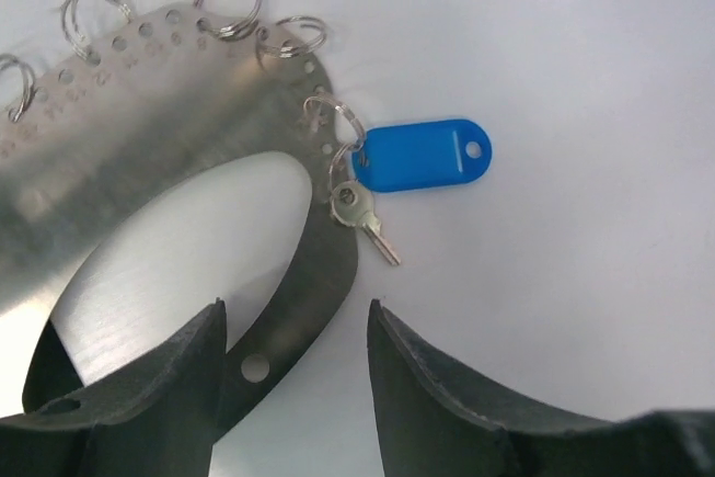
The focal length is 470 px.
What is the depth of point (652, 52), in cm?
16.9
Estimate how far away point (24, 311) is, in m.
0.15
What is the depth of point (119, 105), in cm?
15.6
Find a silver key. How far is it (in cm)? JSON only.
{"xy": [350, 197], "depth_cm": 16.0}
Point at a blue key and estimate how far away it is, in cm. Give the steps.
Location: (428, 154)
Edges: (353, 163), (491, 148)
Span in the image = √((491 − 353)² + (163 − 148)²) = 139 px
Physical span ≈ 4.9 cm
Distance from the camera = focal length × physical span ÷ span in the image = 470 × 4.9 ÷ 139 = 16.6 cm
